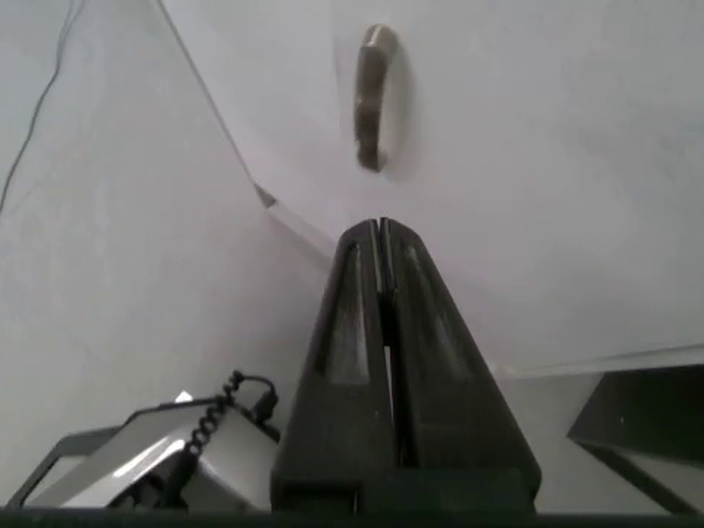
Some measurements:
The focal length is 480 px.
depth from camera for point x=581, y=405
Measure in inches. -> Close to 34.8 inches.
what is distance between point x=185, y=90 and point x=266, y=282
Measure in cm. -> Estimated: 51.5 centimetres.
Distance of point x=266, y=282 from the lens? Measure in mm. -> That's 996 millimetres.
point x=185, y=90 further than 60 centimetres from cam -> yes
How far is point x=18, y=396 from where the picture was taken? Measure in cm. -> It's 102.2 centimetres away.
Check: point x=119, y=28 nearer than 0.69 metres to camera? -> no
